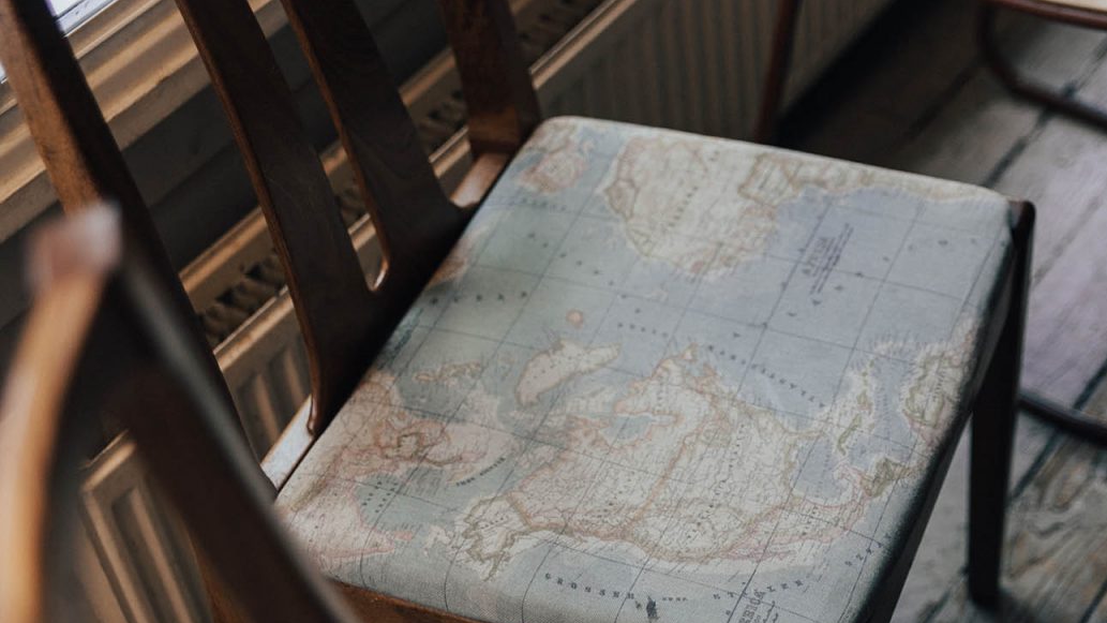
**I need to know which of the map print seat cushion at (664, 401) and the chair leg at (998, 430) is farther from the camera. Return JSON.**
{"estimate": "chair leg"}

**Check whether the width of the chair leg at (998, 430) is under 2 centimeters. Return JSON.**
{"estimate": false}

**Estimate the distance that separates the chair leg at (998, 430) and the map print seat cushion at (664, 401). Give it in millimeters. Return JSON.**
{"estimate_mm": 401}

